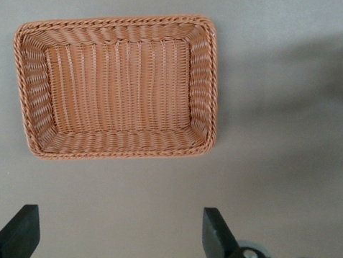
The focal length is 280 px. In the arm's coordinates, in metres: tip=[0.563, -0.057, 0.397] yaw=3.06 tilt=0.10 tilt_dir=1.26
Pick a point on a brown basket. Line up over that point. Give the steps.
Brown basket: pixel (29, 85)
Where the gripper would land: (138, 111)
Error right in the picture: about -0.192 m
Error up in the picture: about 0.060 m
Picture right, in the arm's axes = (cos(yaw), sin(yaw)) = (cos(3.06), sin(3.06)) = (-0.997, 0.082)
Picture up, in the arm's axes = (-sin(yaw), cos(yaw)) = (-0.082, -0.997)
Move = error right * picture right + error up * picture up = -0.192 * (-0.997, 0.082) + 0.060 * (-0.082, -0.997) = (0.187, -0.076) m
Goal = tip + move = (0.563, -0.057) + (0.187, -0.076) = (0.750, -0.133) m
Length of the move = sqrt(0.187^2 + (-0.076)^2) = 0.202 m
Lined up before moving (within 0.02 m)? 0.202 >= 0.02, so no
